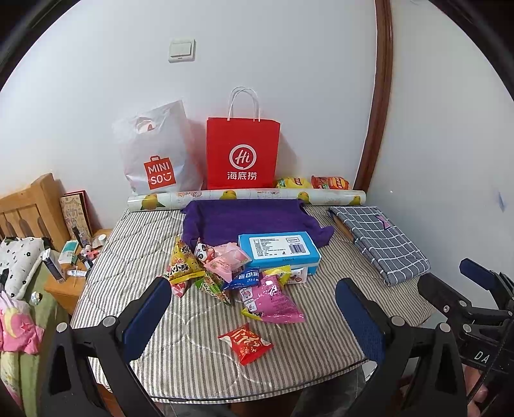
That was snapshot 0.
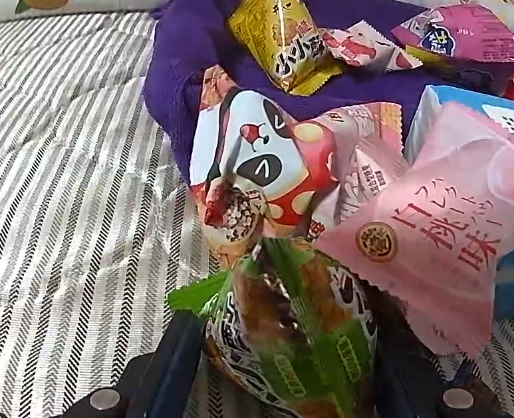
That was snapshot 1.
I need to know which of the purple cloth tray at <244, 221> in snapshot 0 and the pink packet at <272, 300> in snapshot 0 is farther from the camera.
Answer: purple cloth tray
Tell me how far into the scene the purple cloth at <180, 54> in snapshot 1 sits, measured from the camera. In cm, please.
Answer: 19.2
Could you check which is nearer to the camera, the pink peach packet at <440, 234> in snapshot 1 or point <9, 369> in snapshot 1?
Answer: pink peach packet at <440, 234> in snapshot 1
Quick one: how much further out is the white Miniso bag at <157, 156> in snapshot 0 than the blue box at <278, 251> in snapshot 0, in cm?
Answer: 13.1
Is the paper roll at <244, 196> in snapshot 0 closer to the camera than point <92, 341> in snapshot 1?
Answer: no
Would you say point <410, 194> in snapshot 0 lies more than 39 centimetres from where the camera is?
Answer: yes
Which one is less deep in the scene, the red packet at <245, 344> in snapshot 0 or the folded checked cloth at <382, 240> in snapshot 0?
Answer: red packet
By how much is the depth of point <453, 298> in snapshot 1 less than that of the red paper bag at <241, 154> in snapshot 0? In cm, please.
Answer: 50.4
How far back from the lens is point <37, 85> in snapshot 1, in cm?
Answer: 24.0
